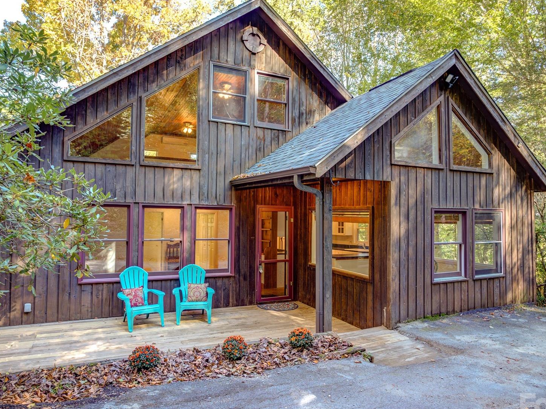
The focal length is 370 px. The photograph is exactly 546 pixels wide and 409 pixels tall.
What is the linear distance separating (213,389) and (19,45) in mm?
4135

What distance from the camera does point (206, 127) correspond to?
24.5 feet

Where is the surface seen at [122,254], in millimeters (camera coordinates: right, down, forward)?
(-2742, 913, 6695)

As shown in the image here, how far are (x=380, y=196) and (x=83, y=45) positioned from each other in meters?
14.0

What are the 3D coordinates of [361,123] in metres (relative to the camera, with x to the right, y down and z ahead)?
(1.37, -1.25, 5.87)

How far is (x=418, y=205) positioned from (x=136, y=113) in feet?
17.4

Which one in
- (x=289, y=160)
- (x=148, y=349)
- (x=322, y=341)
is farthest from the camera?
(x=289, y=160)

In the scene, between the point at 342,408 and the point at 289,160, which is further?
the point at 289,160

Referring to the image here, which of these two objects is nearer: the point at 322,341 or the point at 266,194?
the point at 322,341

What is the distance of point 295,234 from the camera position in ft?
28.0

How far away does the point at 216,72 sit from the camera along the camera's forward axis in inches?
304

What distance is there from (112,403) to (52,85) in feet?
10.5

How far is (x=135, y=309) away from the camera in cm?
600

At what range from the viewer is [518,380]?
13.8 feet

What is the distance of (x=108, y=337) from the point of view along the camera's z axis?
18.0 feet

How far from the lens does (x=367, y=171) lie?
19.4ft

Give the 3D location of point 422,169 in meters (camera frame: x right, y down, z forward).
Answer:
(2.59, -0.61, 6.58)

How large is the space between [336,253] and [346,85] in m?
12.1

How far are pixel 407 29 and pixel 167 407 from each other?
17.0 metres

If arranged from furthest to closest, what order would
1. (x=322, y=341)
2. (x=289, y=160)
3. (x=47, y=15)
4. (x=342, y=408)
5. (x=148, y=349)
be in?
1. (x=47, y=15)
2. (x=289, y=160)
3. (x=322, y=341)
4. (x=148, y=349)
5. (x=342, y=408)

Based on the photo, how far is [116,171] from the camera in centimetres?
665

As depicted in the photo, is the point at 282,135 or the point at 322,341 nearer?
the point at 322,341

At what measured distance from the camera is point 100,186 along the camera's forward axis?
644cm
